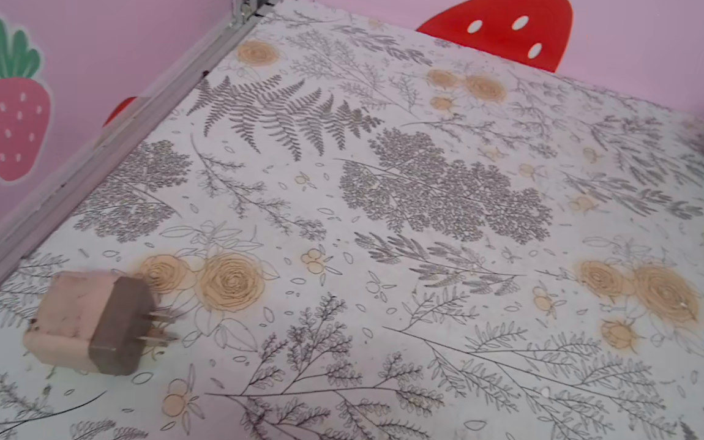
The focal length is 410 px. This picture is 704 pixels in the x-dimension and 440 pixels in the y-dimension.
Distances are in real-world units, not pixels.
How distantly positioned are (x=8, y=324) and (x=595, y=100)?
0.497 meters

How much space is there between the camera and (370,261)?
10.29 inches

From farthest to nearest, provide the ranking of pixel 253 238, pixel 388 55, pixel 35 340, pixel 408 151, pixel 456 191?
pixel 388 55
pixel 408 151
pixel 456 191
pixel 253 238
pixel 35 340

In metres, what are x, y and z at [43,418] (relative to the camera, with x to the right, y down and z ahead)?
(-0.144, 0.087, 0.171)

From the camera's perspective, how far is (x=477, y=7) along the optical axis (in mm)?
472

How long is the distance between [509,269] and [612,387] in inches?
3.23

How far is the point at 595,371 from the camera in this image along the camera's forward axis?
0.238 m

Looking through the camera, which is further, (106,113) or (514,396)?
(106,113)

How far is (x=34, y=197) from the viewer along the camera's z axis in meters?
0.296

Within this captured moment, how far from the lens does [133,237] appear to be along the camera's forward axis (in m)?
0.242

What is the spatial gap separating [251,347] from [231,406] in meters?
0.030

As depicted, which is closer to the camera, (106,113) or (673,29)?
(106,113)

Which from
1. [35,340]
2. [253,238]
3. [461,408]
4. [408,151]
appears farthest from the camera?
[408,151]

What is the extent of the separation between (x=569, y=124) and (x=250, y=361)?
34.5 centimetres

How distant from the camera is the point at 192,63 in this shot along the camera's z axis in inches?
15.96

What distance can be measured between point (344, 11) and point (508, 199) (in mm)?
281

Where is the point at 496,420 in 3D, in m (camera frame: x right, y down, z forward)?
(0.073, 0.097, 0.210)

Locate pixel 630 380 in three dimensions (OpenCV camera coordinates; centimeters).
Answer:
(15.5, 8.6, 23.8)

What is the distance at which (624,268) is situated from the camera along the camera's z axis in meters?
0.294

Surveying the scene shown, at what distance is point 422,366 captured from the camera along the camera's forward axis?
0.222 m

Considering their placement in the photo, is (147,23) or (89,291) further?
(147,23)

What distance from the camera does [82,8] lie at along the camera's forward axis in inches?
11.74

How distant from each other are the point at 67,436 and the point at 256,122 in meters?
0.236
